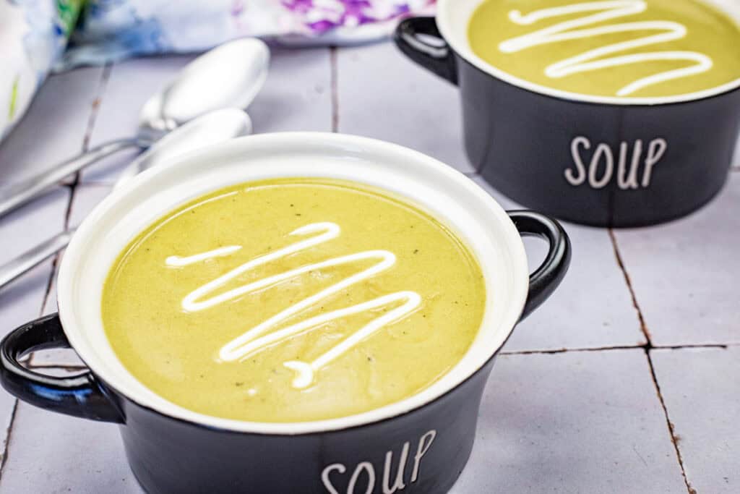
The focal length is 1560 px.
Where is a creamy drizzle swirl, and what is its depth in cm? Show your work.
Location: (272, 338)
Edges: (183, 300), (420, 298)
Span in the image = √((420 − 183)² + (300 − 298)²) = 237 px
Physical span ≈ 6.2 cm
Distance = focal length × physical span ÷ span in the image = 1560 × 6.2 ÷ 237 = 40.8 cm
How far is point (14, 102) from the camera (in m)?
0.547
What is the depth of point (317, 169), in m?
0.447
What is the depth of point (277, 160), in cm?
44.7
